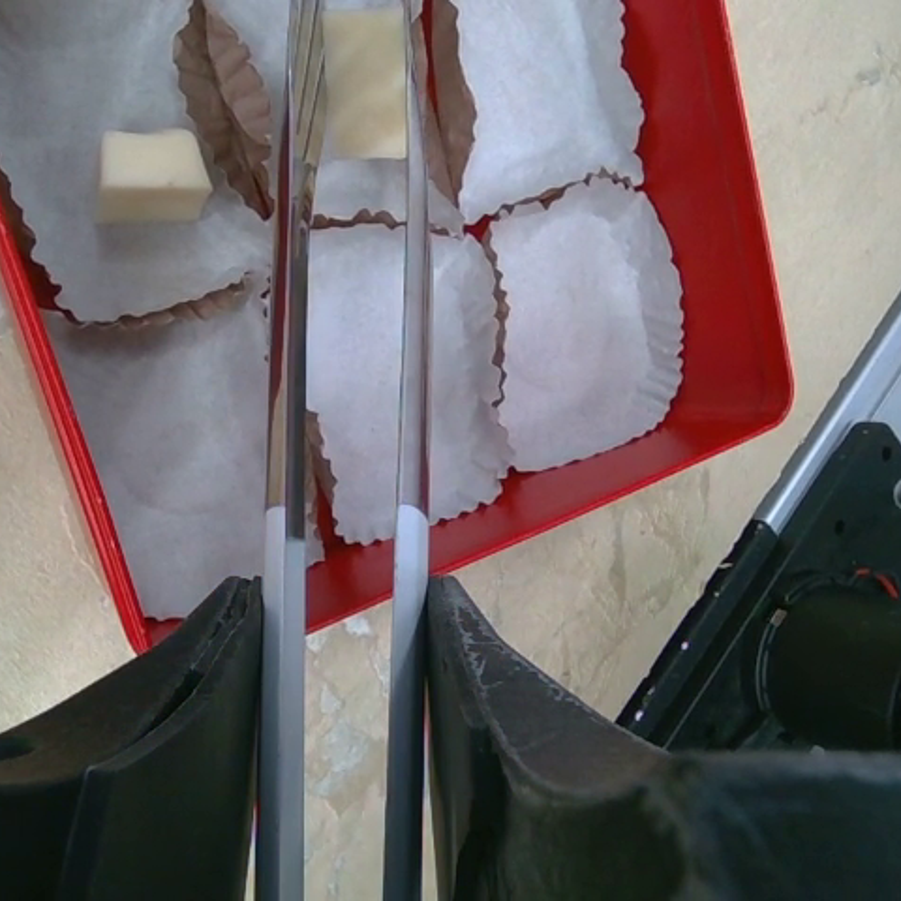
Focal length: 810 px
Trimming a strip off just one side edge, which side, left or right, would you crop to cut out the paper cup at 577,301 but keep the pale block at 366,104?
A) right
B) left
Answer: A) right
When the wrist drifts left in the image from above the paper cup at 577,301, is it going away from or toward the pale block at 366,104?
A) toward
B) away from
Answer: A) toward
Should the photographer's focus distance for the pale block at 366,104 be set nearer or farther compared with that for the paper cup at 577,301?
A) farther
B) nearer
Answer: B) nearer
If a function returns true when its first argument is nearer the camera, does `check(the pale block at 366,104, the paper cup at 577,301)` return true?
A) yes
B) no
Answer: A) yes
